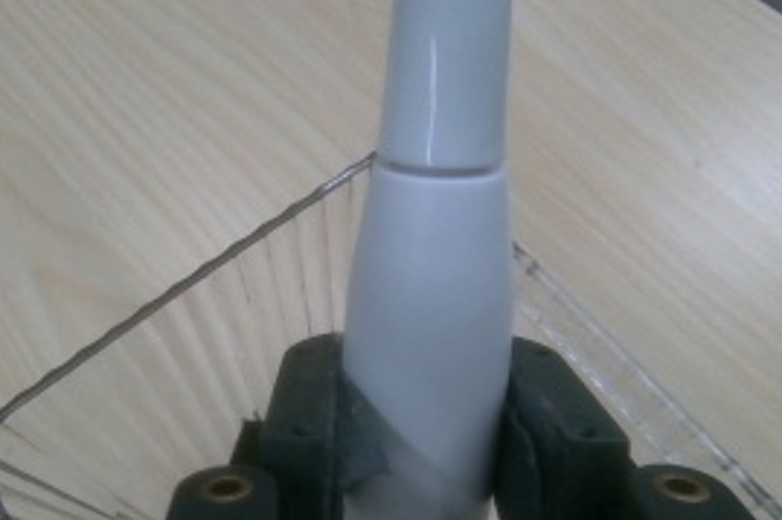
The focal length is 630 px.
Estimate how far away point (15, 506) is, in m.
0.20
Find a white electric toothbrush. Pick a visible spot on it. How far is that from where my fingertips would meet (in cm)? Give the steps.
Where the fingertips would meet: at (406, 379), depth ≈ 11.2 cm
White electric toothbrush: at (425, 355), depth ≈ 8.3 cm
Ahead = object depth − fingertip depth = 8.3 − 11.2 = -2.9 cm
Right of the fingertips ≈ 0.0 cm
Down from the fingertips ≈ -0.5 cm
Total distance = √(ahead² + right² + down²) = √((-2.9)² + 0.0² + (-0.5)²) = 2.9 cm
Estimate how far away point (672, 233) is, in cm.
24.8
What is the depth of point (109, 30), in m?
0.29
